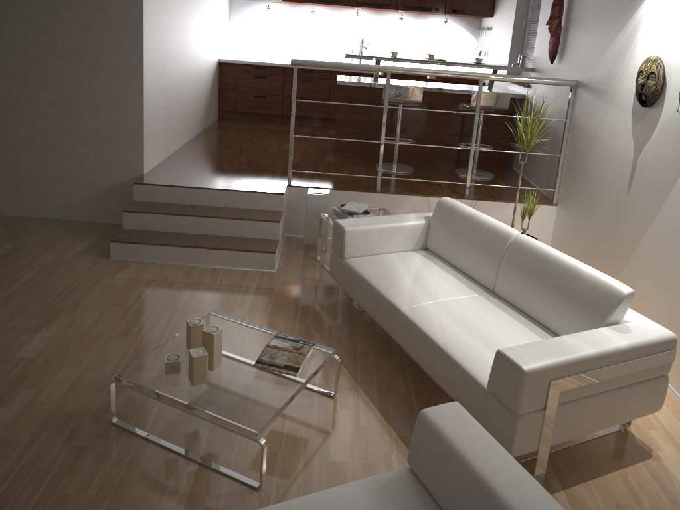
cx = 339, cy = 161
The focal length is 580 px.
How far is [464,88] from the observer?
6130 millimetres

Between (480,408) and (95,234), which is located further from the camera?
(95,234)

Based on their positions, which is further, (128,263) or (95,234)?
(95,234)

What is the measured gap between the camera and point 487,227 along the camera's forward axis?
340 cm

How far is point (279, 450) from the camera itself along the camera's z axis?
249 cm

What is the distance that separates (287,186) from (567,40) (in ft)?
8.83

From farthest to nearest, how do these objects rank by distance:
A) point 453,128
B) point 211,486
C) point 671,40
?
point 453,128
point 671,40
point 211,486

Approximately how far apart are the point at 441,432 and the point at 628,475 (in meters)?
1.26

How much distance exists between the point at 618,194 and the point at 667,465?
5.88 ft

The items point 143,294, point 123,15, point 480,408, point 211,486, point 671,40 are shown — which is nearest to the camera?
point 211,486

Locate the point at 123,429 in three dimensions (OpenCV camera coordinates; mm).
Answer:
(-945, 1172, 2543)

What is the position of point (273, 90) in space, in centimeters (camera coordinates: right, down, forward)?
(-87, -94, 768)

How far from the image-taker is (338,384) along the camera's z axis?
2.86 metres

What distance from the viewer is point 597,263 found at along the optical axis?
412 cm

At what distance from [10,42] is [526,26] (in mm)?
5111

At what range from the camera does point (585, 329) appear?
2690 millimetres

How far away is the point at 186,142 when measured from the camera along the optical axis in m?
6.23

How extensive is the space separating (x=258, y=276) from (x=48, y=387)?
5.32 feet

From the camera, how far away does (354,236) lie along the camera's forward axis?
11.9 ft

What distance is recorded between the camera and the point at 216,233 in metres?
4.47

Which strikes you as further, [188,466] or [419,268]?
[419,268]

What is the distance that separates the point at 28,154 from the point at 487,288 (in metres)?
3.84

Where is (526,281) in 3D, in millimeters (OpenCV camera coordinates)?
(977, 624, 3040)
